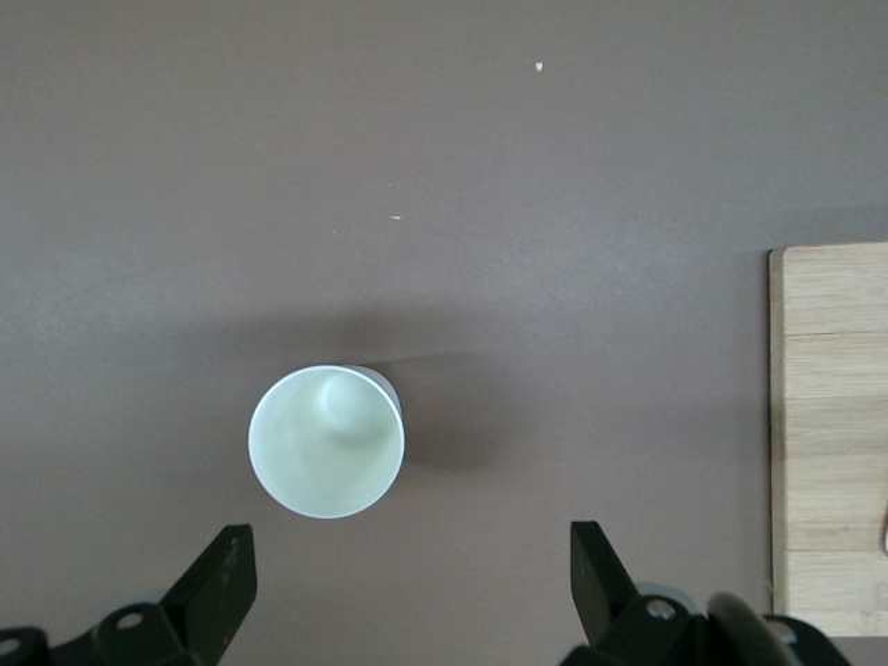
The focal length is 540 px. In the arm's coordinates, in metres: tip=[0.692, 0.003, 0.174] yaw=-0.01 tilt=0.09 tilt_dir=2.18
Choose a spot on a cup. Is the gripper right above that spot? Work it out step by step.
Cup: at (325, 426)
Going straight down, the gripper lands at: (442, 417)
Gap right in the picture ≈ -0.074 m
Gap up in the picture ≈ -0.005 m
Picture right, in the arm's axes = (cos(yaw), sin(yaw)) = (cos(-0.01), sin(-0.01)) = (1.000, -0.010)
Picture up, in the arm's axes = (-sin(yaw), cos(yaw)) = (0.010, 1.000)
Move = gap right × picture right + gap up × picture up = -0.074 × (1.000, -0.010) + (-0.005) × (0.010, 1.000) = (-0.074, -0.004) m
Goal = tip + move = (0.692, 0.003) + (-0.074, -0.004) = (0.618, -0.001) m
Distance to move = √((-0.074)² + (-0.004)²) = 0.074 m
Lined up (within 0.02 m)? 0.074 ≥ 0.02, so no
